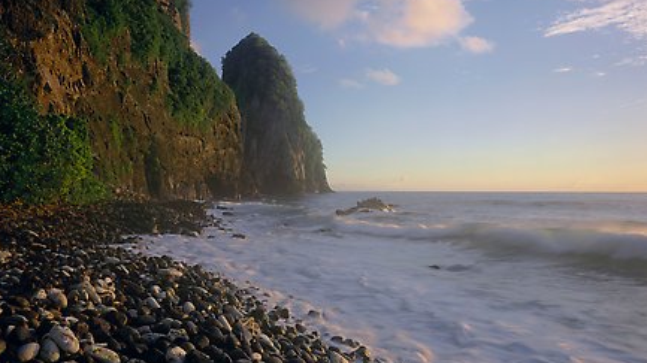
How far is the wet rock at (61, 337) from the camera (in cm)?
309.6
